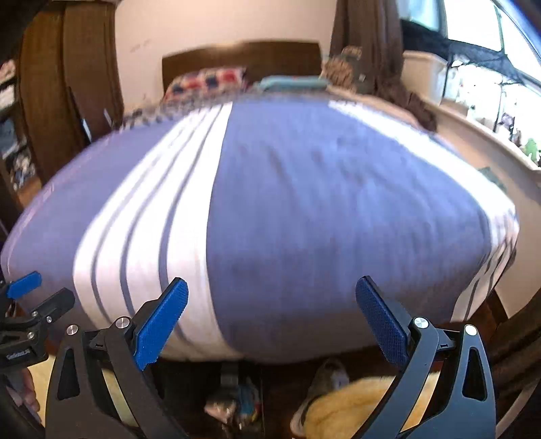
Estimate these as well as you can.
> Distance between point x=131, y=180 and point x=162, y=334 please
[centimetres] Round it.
Approximately 36 centimetres.
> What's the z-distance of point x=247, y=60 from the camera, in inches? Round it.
That's 56 inches.
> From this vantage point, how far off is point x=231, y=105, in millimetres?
Its depth is about 814 millimetres.
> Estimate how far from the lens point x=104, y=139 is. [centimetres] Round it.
73 centimetres.
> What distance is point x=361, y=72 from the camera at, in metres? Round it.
About 1.16 metres from the camera.
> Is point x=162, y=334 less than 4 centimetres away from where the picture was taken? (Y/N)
N
